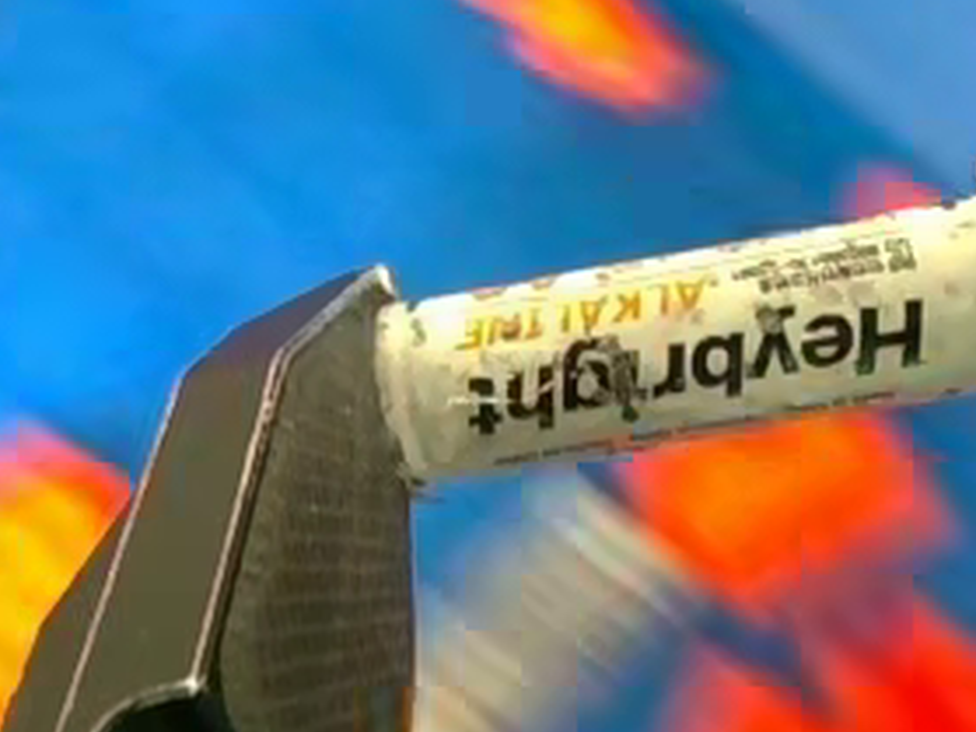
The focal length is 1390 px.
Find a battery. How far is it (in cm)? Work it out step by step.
Pixel: (900, 306)
Edges: (688, 254), (720, 426)
Apparent size = √((720 − 688)² + (426 − 254)²) = 175 px
Real size ≈ 1.2 cm
Distance = focal length × real size / apparent size = 1390 × 1.2 / 175 = 9.5 cm
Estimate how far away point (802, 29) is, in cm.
19.9
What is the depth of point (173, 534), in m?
0.069
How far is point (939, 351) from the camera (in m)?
0.095
